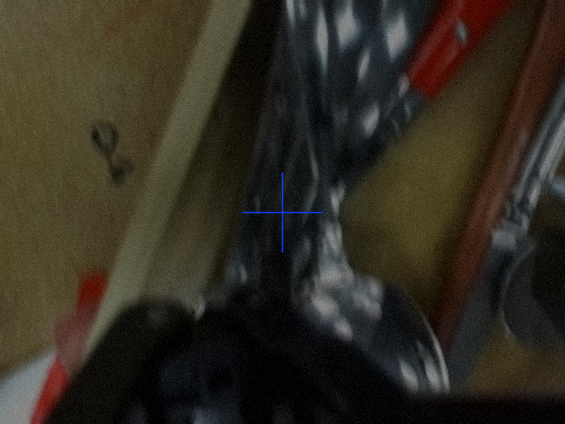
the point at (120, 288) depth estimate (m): 0.14
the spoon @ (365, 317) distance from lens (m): 0.16
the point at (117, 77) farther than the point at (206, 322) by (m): 0.16
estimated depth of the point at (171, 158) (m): 0.14
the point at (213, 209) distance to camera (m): 0.16
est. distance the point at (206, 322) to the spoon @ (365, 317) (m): 0.05
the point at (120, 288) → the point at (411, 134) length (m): 0.09
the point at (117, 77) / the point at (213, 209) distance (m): 0.15
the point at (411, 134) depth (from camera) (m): 0.17
